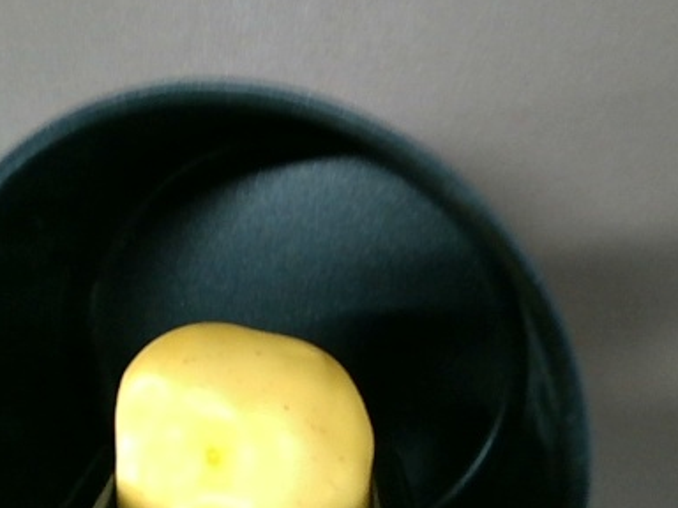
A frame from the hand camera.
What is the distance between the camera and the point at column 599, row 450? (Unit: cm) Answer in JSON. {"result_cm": 23.2}
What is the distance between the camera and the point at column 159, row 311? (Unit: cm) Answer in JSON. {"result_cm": 20.0}
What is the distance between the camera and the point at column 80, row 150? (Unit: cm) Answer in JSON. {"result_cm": 15.9}
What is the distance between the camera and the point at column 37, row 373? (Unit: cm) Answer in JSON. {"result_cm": 18.8}
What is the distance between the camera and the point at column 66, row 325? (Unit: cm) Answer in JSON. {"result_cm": 19.6}
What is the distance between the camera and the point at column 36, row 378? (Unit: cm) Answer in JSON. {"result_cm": 18.8}
